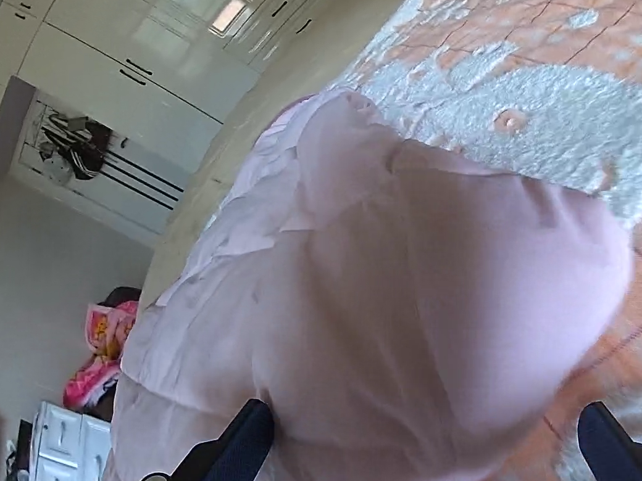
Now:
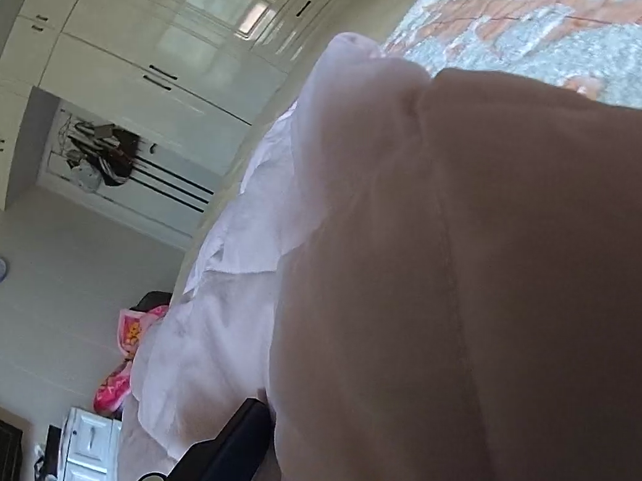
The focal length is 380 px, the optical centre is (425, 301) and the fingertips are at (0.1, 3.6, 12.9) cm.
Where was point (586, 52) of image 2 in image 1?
[519, 88]
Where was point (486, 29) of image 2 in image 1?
[444, 59]
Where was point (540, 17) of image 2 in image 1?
[489, 52]
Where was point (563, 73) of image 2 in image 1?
[499, 106]
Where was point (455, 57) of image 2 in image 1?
[416, 82]
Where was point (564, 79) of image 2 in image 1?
[498, 112]
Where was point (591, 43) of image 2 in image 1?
[524, 81]
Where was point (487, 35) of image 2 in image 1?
[444, 64]
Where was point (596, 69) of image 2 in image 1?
[524, 104]
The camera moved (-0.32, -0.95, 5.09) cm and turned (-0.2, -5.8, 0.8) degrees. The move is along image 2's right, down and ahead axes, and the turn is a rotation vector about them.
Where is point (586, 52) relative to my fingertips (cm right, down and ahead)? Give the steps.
Match in image 1: (519, 88)
Lens distortion: too large to triangulate
Estimated depth: about 14.9 cm
Right of the camera: about 8.1 cm
Down from the camera: about -12.6 cm
Offset = (right, down, depth) - fingertips = (8.1, -12.6, 14.9) - (0.1, 3.6, 12.9) = (8.0, -16.2, 2.0) cm
Between the fingers? no
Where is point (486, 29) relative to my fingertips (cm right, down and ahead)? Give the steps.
Match in image 1: (444, 59)
Lens distortion: too large to triangulate
Estimated depth: about 22.8 cm
Right of the camera: about 4.5 cm
Down from the camera: about -20.3 cm
Offset = (right, down, depth) - fingertips = (4.5, -20.3, 22.8) - (0.1, 3.6, 12.9) = (4.4, -23.9, 9.9) cm
Between the fingers? no
